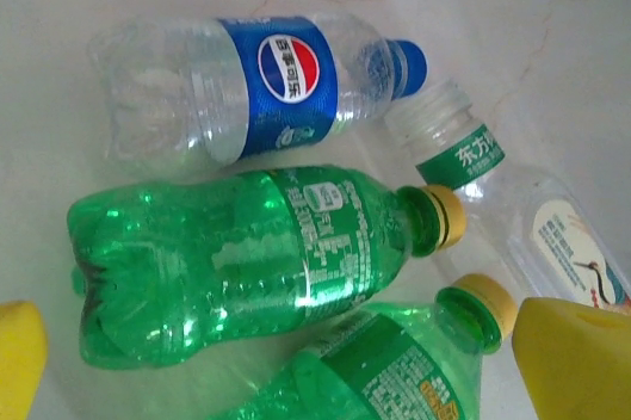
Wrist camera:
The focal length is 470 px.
If the green bottle at (260, 252) and the green label at (477, 153) were swept leftward together in the camera's view, which of the green label at (477, 153) or the green bottle at (260, 252) would be at the back, liable to be bumped from behind? the green label
Measuring how far the green label at (477, 153) is from the blue label at (284, 51), with the tape's end hooked on the blue label at (284, 51), which way does the tape run across the photo: left or right? right
Drawing a vertical line through the small bottle at (523, 210), how many of the green bottle at (260, 252) and the small bottle at (523, 210) lie strictly to its right in the picture: one or none? none
If a horizontal line swept down the image from its top edge, which would it touch first, the blue label at (284, 51) or the small bottle at (523, 210)? the blue label
